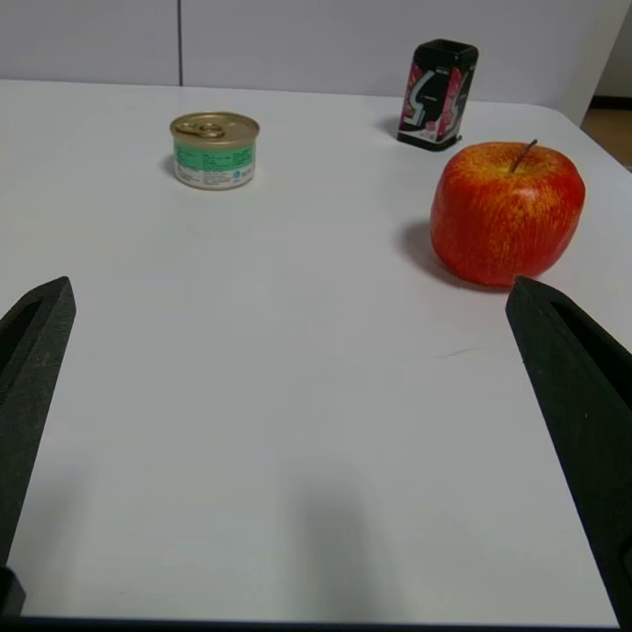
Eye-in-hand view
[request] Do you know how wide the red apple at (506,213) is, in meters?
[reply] The breadth of the red apple at (506,213) is about 0.07 meters.
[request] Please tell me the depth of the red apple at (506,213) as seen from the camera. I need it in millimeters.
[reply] The distance from the camera to the red apple at (506,213) is 289 millimeters.
